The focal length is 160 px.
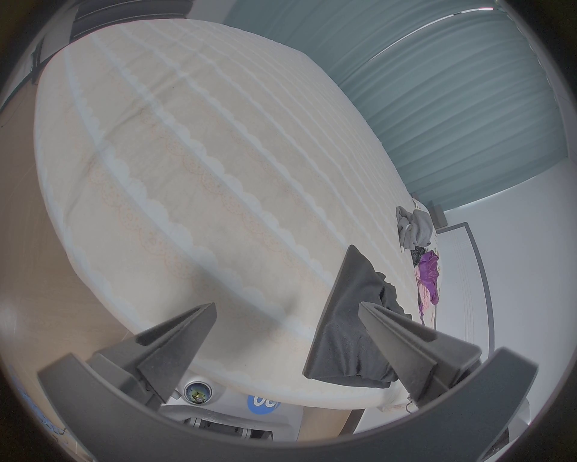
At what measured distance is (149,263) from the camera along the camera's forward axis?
94mm

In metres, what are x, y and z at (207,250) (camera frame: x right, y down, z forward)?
(-0.070, 0.017, 0.126)

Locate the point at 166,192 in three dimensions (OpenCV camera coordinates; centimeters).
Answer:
(-10.7, -3.5, 11.4)

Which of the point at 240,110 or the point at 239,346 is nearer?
the point at 239,346

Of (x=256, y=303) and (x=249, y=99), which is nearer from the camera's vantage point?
(x=256, y=303)

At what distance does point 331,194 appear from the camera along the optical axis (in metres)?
0.272

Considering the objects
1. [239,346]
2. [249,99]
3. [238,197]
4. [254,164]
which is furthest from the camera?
[249,99]

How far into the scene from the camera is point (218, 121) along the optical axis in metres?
0.166

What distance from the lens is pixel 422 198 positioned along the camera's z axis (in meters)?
1.406

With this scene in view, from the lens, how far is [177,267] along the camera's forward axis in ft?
0.350

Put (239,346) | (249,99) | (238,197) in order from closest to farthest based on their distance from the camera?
1. (239,346)
2. (238,197)
3. (249,99)

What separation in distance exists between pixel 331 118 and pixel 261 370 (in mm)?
600

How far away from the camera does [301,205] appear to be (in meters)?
0.215

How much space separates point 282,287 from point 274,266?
0.025 meters

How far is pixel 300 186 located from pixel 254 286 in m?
0.154

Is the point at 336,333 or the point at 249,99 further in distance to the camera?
the point at 249,99

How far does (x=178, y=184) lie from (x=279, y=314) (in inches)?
6.32

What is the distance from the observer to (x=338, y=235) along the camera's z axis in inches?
9.90

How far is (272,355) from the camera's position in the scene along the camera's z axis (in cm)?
13.1

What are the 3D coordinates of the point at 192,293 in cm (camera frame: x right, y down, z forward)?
(-7.7, 5.0, 10.9)

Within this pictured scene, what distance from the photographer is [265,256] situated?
0.525ft

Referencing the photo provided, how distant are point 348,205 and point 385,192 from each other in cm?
35.9

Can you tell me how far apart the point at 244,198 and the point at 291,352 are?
176 mm
